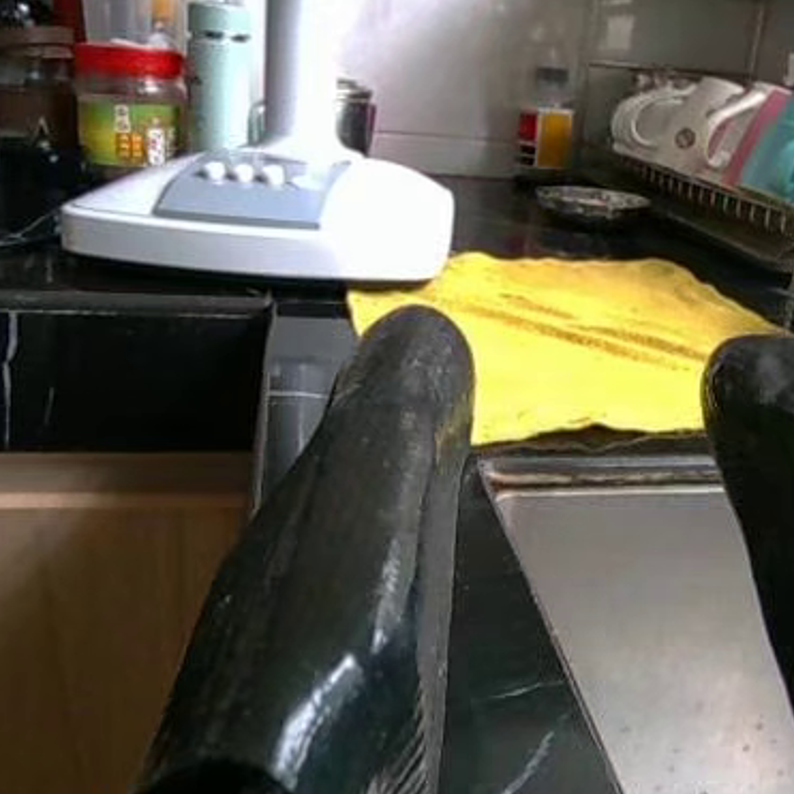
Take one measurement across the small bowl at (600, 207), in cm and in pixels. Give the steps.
Real span ≈ 9.3 cm
Edge pixels: (542, 207), (647, 207)
Apparent span = 647 − 542 = 105 px
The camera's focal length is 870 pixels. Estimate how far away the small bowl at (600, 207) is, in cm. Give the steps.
Distance = focal length × real span ÷ apparent span = 870 × 9.3 ÷ 105 = 77.1 cm
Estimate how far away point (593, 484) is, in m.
0.340
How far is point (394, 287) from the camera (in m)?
0.525
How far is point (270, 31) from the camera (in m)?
0.617
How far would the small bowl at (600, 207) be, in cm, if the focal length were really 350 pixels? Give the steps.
Distance = focal length × real span ÷ apparent span = 350 × 9.3 ÷ 105 = 31.0 cm
